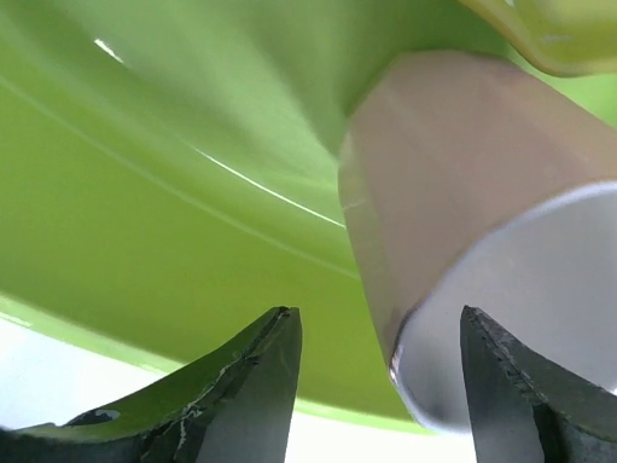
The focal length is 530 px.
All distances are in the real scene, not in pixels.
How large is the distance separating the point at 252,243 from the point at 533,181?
0.385ft

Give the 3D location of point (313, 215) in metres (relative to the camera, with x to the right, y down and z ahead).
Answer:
(0.003, -0.007, 0.226)

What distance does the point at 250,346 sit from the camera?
4.34 inches

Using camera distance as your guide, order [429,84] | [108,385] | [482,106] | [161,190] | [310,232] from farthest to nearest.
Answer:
[108,385]
[310,232]
[161,190]
[429,84]
[482,106]

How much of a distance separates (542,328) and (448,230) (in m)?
0.067

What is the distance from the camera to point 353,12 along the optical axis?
18.0cm

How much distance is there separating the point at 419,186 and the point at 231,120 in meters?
0.090

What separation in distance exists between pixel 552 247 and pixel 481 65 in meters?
0.063

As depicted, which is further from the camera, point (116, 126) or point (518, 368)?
point (116, 126)

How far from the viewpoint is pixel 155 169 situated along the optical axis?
192mm

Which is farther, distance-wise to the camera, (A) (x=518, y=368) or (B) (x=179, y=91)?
(B) (x=179, y=91)

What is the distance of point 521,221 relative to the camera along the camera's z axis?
0.106 m

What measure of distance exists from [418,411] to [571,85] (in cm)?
15.2

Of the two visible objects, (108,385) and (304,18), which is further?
(108,385)

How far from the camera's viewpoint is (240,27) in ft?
0.589

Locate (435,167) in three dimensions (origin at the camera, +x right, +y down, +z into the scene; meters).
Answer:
(0.033, -0.017, 0.135)

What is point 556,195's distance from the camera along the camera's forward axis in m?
0.105

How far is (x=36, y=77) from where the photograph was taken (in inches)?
6.87

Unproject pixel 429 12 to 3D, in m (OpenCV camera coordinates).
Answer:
(0.043, -0.077, 0.182)

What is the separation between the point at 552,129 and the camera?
0.125m

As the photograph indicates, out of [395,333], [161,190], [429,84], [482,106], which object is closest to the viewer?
[395,333]

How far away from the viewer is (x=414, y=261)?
4.82 inches

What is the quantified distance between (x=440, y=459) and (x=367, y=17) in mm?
319
